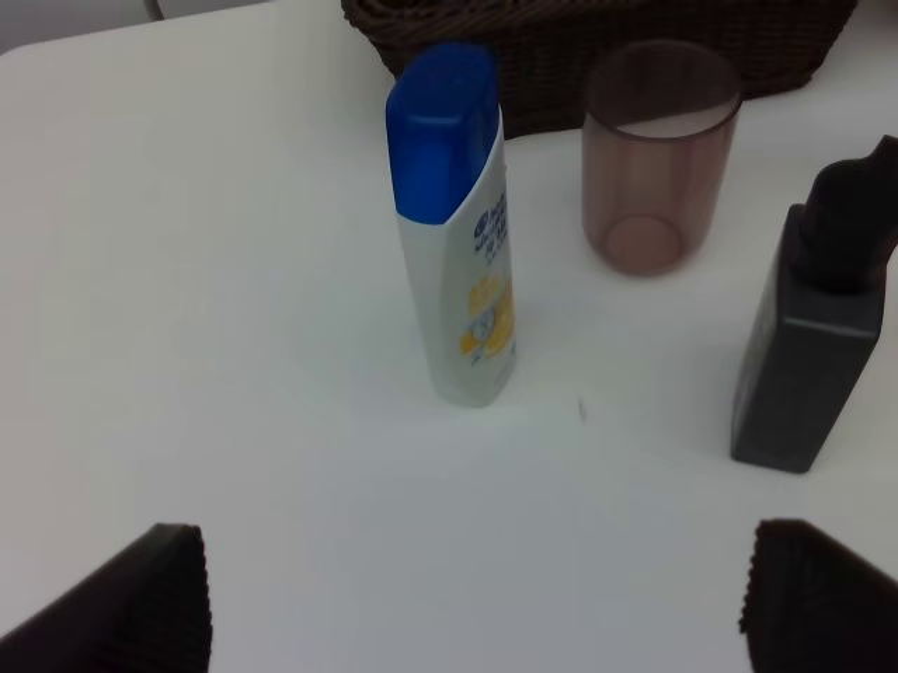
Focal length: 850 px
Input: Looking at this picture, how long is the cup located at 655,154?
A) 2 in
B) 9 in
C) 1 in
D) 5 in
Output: D) 5 in
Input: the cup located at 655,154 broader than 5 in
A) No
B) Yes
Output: A) No
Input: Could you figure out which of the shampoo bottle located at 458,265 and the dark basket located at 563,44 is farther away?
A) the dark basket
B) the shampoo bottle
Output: A) the dark basket
